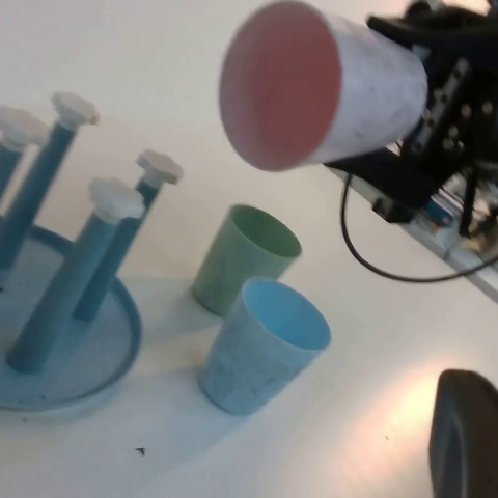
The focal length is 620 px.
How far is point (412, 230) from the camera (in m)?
1.21
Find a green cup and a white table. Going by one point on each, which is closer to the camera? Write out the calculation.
Green cup: at (246, 253), depth ≈ 55.0 cm
White table: at (386, 342), depth ≈ 74.8 cm
Comparison: 55.0 < 74.8
Closer to the camera: green cup
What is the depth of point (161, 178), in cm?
42.8
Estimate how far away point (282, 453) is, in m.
0.49
